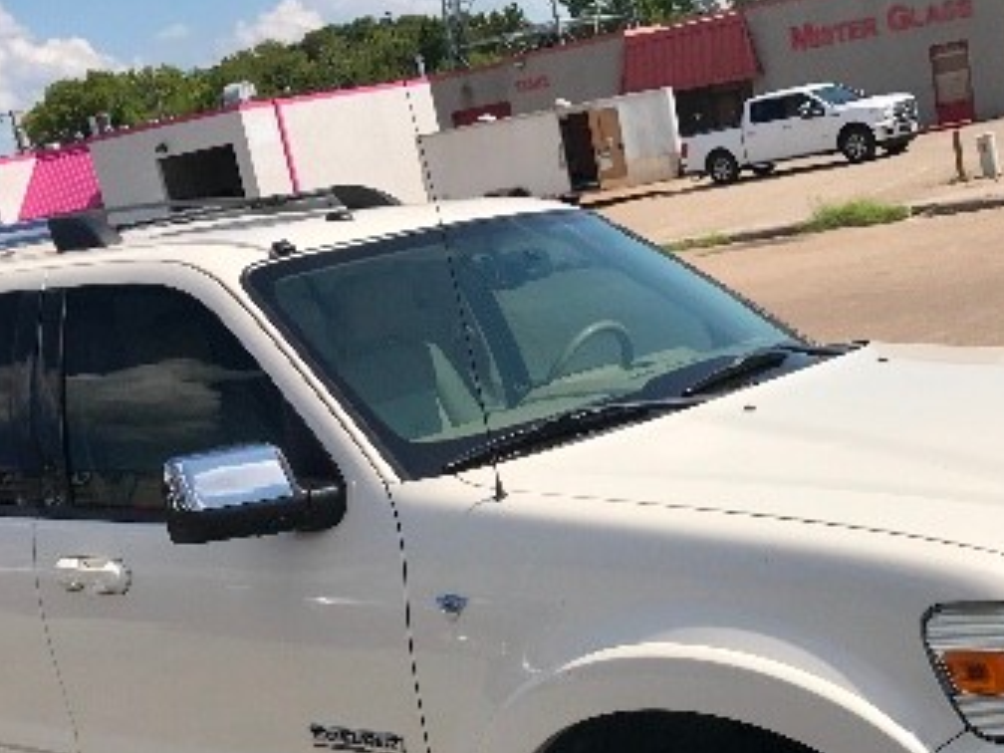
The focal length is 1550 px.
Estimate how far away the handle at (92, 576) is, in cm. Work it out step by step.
Edge pixels: (55, 572), (131, 579)
Real size ≈ 16.4 cm
Apparent size = √((131 - 55)² + (579 - 572)²) = 76 px
Depth = focal length · real size / apparent size = 1550 · 16.4 / 76 = 334.5 cm
